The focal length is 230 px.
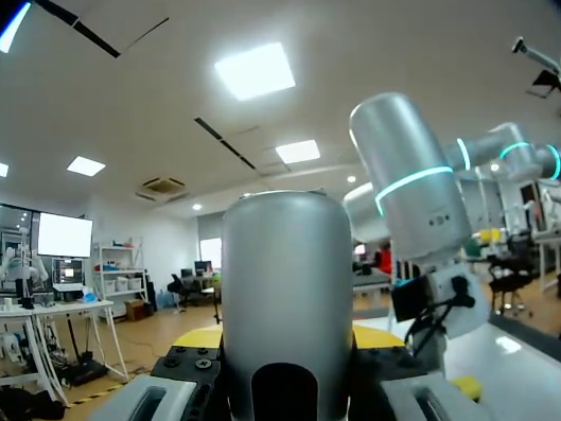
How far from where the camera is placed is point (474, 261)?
156.1cm

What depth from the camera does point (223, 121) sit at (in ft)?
8.18

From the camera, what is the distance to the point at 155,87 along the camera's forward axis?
5.541ft

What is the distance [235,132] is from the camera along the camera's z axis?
2760 millimetres

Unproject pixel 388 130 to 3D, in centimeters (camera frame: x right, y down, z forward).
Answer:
(11.2, -8.7, 20.8)

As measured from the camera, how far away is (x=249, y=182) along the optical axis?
14.456 feet

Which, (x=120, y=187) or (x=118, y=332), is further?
(x=120, y=187)

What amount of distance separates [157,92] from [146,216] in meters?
3.86

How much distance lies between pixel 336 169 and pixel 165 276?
15.404ft

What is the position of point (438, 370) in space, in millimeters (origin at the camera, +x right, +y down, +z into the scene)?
(156, 156, 137)

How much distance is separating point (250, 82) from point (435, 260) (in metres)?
2.12

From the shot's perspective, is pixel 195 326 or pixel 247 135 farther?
pixel 195 326

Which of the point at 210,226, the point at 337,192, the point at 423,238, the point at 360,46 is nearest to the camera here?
the point at 423,238

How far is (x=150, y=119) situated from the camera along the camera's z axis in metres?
2.11

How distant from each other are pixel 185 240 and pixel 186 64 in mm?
5076

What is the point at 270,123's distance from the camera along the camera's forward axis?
2.68 m

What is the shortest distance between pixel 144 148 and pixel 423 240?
10.874 ft

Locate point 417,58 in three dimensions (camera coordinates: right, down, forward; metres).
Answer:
(1.281, -1.528, 1.511)

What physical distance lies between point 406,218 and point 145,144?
3191 millimetres

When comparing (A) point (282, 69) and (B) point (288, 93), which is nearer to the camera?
(A) point (282, 69)

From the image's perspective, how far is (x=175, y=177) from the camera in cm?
375.6

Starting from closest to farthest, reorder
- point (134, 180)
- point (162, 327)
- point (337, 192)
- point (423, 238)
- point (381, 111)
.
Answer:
point (423, 238), point (381, 111), point (162, 327), point (134, 180), point (337, 192)

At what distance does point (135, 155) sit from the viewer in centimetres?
270.6
